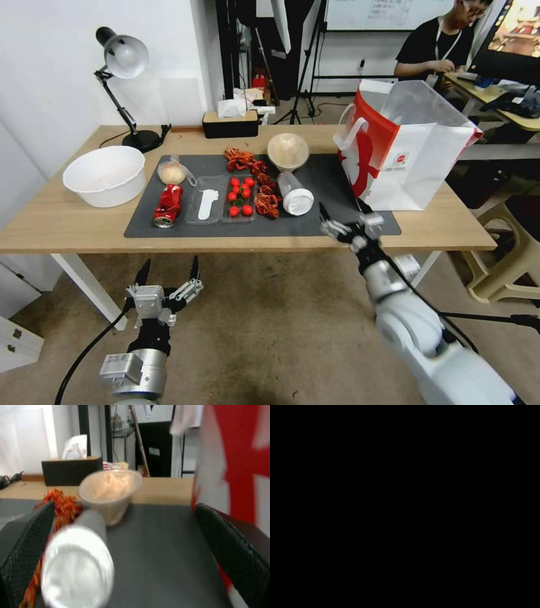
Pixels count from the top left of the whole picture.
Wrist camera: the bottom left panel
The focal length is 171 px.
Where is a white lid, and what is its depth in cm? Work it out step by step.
Position in the image: (79, 569)
Opposite edges: (42, 568), (113, 572)
Size in pixels = sqrt((113 - 42)^2 + (572 - 568)^2) = 71 px
Actual size: about 8.4 cm
Distance = focal length * actual size / size in pixels = 171 * 8.4 / 71 = 20.2 cm
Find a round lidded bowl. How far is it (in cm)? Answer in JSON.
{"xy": [110, 490], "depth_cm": 48.6}
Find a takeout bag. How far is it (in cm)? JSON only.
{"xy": [246, 442], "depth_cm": 17.6}
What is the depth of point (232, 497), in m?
0.20
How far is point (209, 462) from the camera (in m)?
0.26
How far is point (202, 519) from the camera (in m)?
0.12
